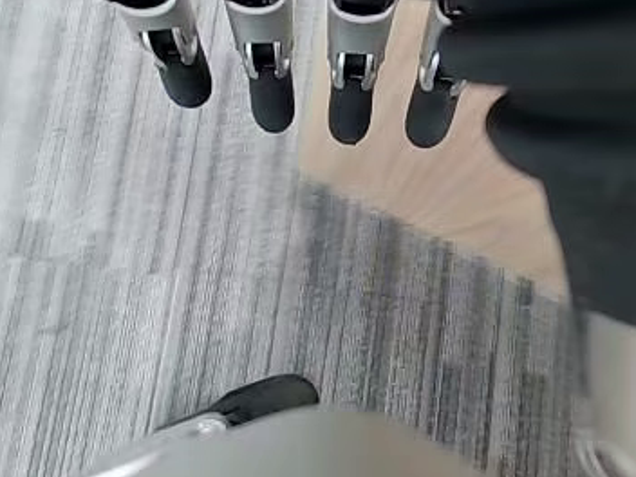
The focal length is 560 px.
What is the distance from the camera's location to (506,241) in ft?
1.858

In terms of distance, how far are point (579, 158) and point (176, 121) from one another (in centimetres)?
67.0

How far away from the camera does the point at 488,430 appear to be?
0.621 meters

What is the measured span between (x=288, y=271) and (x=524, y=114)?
0.558 meters

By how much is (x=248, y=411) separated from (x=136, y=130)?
0.356 metres

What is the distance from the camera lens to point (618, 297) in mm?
71

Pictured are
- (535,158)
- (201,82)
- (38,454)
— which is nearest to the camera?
(535,158)

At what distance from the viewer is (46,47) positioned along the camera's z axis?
0.694m

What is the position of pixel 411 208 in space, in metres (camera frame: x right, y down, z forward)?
(0.098, -0.031, 0.602)

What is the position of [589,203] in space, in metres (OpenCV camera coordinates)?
(0.031, -0.004, 0.066)

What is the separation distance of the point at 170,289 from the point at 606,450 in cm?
60.1

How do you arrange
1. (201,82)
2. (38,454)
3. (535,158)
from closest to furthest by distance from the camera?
(535,158), (201,82), (38,454)

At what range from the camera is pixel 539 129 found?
0.218ft

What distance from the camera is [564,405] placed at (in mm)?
639

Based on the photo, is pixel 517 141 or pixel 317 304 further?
pixel 317 304

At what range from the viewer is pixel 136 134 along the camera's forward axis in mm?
682

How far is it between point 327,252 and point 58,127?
0.349 metres

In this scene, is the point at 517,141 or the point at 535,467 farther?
the point at 535,467

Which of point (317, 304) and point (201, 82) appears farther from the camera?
point (317, 304)

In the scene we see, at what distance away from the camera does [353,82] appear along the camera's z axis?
6.73 inches

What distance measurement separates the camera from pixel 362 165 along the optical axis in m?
0.552

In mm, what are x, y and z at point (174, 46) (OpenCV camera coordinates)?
(-37, -50, 150)

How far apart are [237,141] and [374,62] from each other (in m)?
0.507
